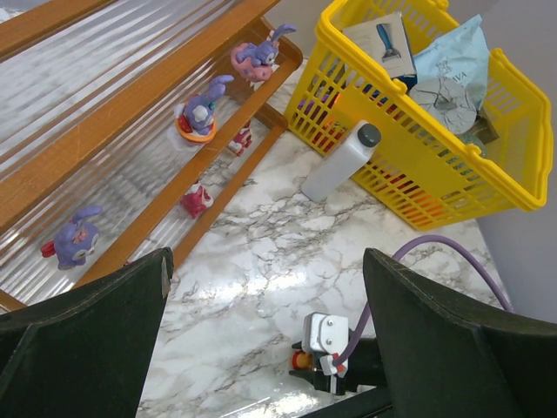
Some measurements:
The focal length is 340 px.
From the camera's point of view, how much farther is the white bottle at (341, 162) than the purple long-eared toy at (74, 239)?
26.7 cm.
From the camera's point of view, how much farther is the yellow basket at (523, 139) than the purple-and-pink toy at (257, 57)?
19.0 cm.
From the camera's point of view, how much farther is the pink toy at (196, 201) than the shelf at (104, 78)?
22.2 cm.
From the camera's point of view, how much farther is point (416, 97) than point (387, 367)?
40.9 cm.
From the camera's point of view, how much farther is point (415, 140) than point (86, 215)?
28.5 cm.
